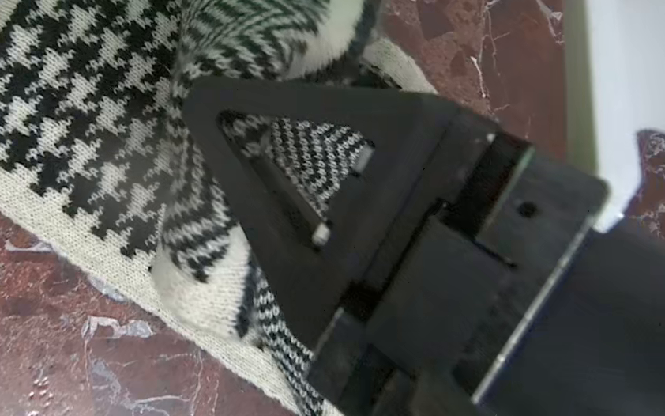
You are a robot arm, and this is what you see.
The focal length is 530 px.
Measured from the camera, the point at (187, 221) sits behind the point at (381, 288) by 6.4 cm.
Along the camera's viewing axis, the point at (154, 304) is 26.9 cm out.
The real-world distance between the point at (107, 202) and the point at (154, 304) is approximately 5.5 cm.
